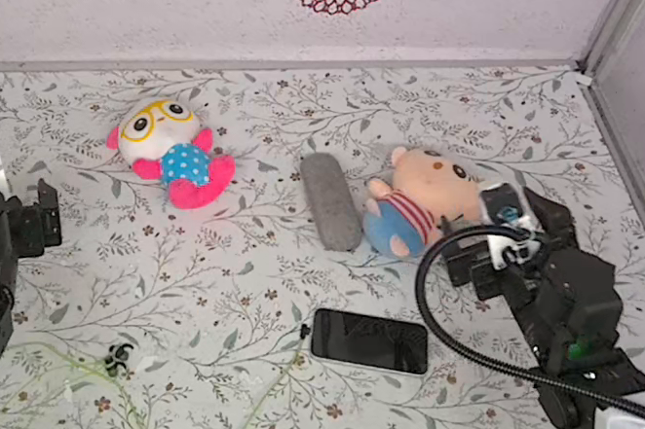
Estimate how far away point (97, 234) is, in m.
1.029
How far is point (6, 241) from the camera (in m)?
0.673
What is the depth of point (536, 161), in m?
1.119
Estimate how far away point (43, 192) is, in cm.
79.0
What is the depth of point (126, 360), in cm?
91.1
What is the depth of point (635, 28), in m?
1.174
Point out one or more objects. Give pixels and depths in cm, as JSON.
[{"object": "green wired earphones", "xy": [116, 362], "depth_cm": 89.8}]
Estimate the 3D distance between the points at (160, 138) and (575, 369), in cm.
60.2
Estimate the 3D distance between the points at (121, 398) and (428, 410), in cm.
37.1
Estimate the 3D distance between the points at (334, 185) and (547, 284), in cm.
41.1
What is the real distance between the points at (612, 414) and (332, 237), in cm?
44.5
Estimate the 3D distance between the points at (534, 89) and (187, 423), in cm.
78.7
